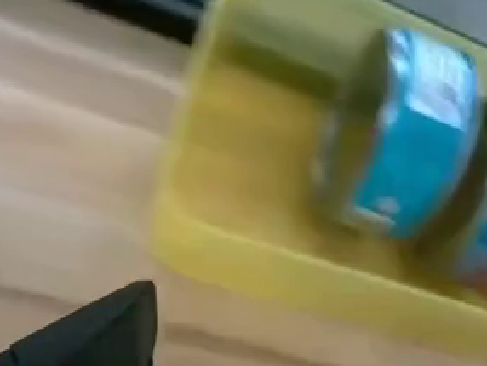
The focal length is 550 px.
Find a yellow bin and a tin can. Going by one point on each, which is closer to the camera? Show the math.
Yellow bin: at (227, 183), depth ≈ 24.8 cm
Tin can: at (401, 137), depth ≈ 19.3 cm
Comparison: 19.3 < 24.8
Closer: tin can
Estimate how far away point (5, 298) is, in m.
0.20
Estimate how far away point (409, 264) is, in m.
0.27
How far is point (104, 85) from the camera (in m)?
0.24
